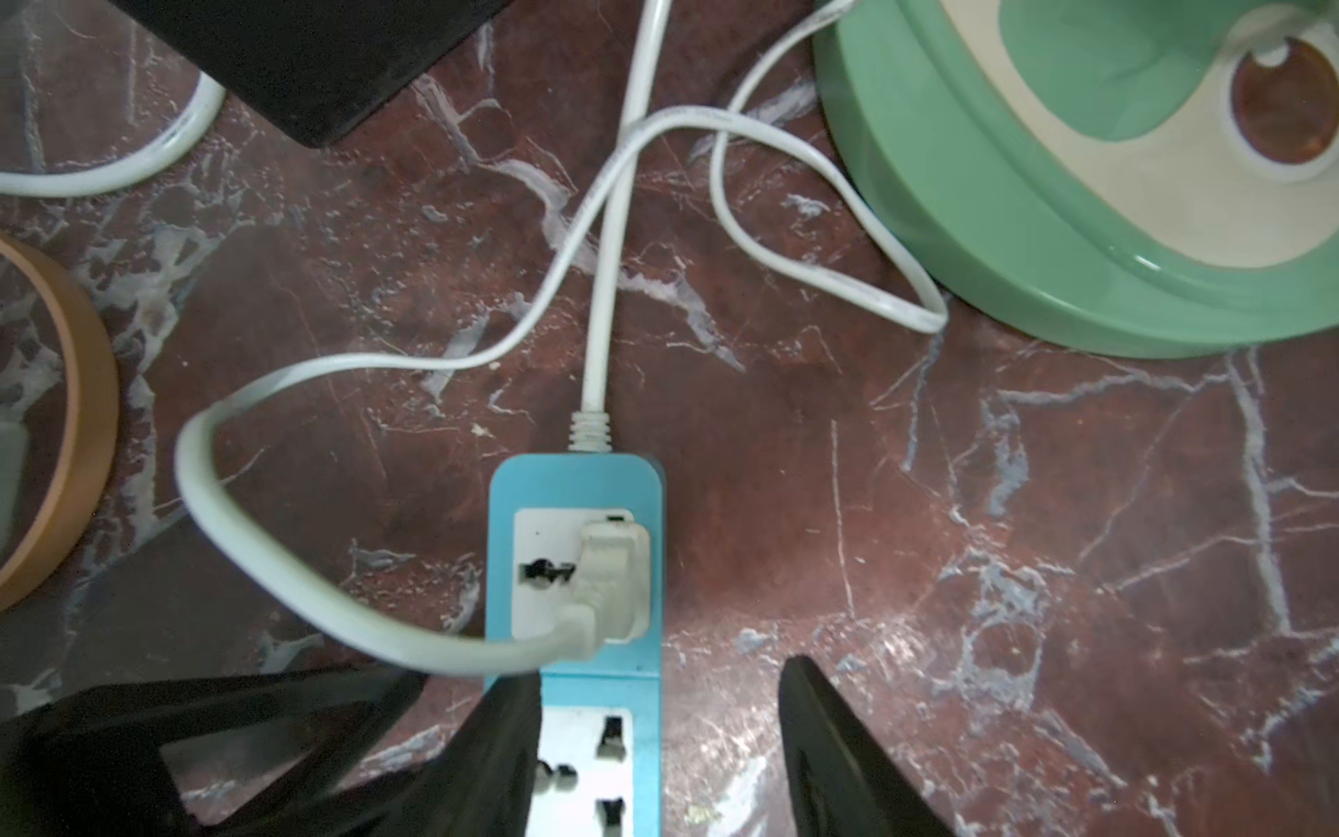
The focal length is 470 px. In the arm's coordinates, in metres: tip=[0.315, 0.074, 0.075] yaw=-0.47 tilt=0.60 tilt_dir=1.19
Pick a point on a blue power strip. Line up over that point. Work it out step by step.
Blue power strip: pixel (537, 480)
Going straight down, the gripper lands at: (669, 630)
Offset right in the image ~ -0.037 m
Offset up in the image ~ 0.038 m
Image right, in the arm's axes = (cos(yaw), sin(yaw)) = (cos(-0.47), sin(-0.47)) = (0.892, -0.453)
Image up, in the arm's axes = (-sin(yaw), cos(yaw)) = (0.453, 0.892)
Move = offset right * image right + offset up * image up = -0.037 * (0.892, -0.453) + 0.038 * (0.453, 0.892) = (-0.016, 0.051) m
New position = tip + move = (0.315, 0.074) + (-0.016, 0.051) = (0.299, 0.125) m
Distance to move = sqrt((-0.016)**2 + 0.051**2) = 0.053 m
Lined up to begin with (within 0.02 m)? 0.053 >= 0.02, so no
